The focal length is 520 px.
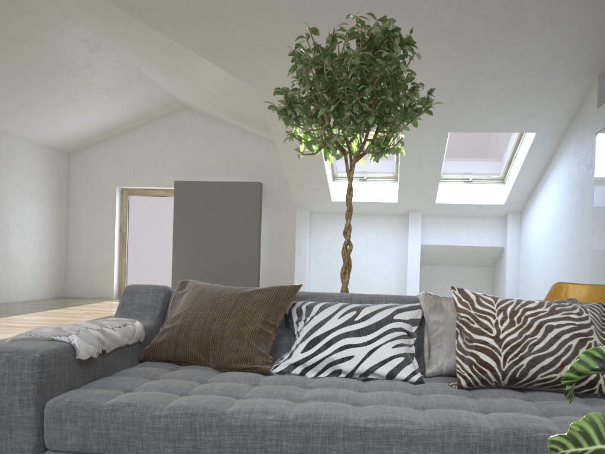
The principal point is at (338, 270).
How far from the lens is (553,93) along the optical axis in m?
5.73

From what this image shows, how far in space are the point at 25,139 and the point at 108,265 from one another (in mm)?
2586

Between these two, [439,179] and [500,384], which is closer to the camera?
[500,384]

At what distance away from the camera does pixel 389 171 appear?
8.16 m

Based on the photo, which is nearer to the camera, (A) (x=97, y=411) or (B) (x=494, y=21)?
(A) (x=97, y=411)

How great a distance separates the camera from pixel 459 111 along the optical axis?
6.13 metres

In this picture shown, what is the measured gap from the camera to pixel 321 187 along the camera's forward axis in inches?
315

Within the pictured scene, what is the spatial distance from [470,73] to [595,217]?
1.98 meters

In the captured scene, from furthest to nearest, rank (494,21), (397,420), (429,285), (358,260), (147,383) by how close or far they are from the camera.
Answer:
(429,285), (358,260), (494,21), (147,383), (397,420)

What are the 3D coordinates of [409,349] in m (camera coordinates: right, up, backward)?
(0.25, -0.28, -1.89)

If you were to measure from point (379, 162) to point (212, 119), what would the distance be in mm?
3736

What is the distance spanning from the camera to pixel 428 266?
947 centimetres

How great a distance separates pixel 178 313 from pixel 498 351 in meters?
1.20

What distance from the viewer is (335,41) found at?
254 centimetres

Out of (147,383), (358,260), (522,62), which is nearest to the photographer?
(147,383)

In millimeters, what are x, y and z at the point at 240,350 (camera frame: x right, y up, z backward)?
(-358, -293, -1913)

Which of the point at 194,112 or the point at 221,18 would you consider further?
the point at 194,112

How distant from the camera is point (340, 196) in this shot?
838 centimetres

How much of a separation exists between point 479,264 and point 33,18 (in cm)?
740

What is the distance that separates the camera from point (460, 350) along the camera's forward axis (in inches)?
70.9

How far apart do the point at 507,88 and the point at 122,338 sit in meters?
5.15

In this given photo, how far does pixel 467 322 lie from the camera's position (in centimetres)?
181

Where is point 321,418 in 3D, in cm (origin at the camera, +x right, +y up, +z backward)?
(-4, -39, -138)
